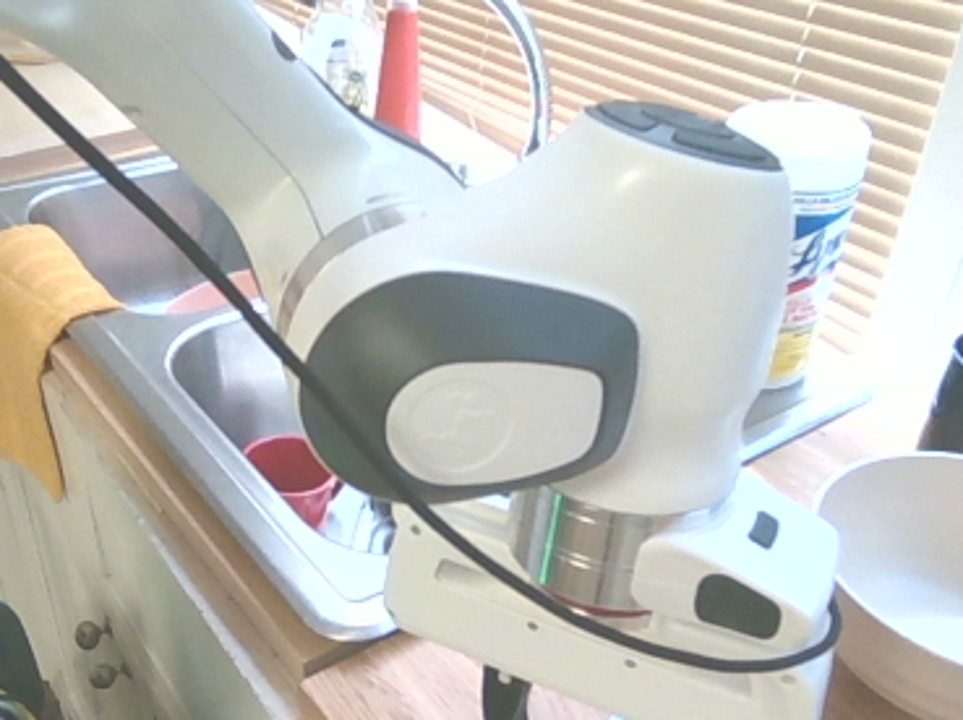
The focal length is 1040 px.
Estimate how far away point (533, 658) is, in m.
0.461
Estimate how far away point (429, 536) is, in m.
0.460
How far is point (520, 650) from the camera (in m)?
0.463
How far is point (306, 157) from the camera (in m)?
0.398
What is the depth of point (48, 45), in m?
0.344
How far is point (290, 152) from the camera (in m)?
0.396
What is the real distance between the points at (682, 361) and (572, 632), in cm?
15.0
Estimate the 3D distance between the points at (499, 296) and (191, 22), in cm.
14.9
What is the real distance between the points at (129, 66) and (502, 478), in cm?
19.2
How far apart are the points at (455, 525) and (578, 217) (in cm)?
16.9
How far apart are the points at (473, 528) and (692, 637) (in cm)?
10.1
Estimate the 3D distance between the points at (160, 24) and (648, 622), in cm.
29.1
